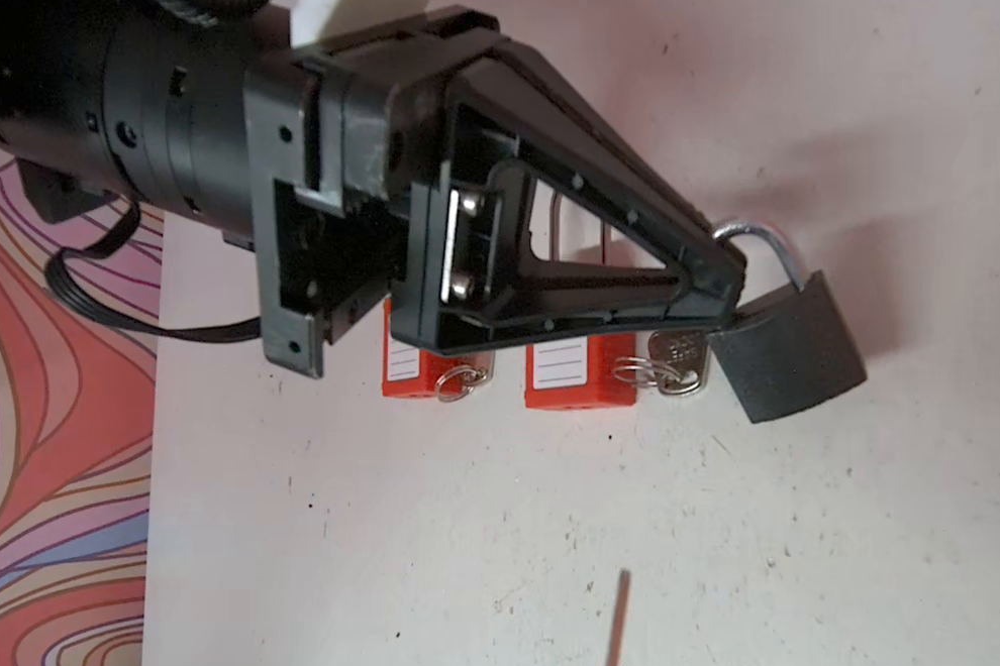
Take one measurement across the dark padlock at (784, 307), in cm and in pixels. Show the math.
Actual size: about 3.1 cm
Edge pixels: (710, 343), (827, 288)
Size in the image = sqrt((827 - 710)^2 + (343 - 288)^2) = 129 px
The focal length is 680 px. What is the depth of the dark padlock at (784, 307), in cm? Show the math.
Depth = focal length * actual size / size in the image = 680 * 3.1 / 129 = 16.3 cm
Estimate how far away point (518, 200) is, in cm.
17.2
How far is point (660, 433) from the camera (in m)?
0.234
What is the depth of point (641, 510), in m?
0.239
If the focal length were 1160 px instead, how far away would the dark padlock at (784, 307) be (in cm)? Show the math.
Depth = focal length * actual size / size in the image = 1160 * 3.1 / 129 = 27.9 cm
